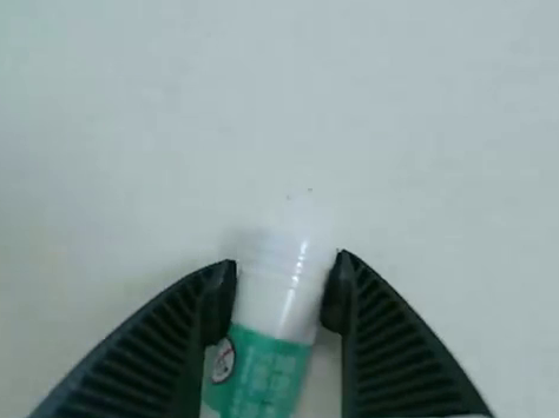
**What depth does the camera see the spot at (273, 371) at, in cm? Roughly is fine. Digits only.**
12

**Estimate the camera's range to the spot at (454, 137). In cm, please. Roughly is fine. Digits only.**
13

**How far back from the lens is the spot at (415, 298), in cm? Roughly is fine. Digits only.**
13

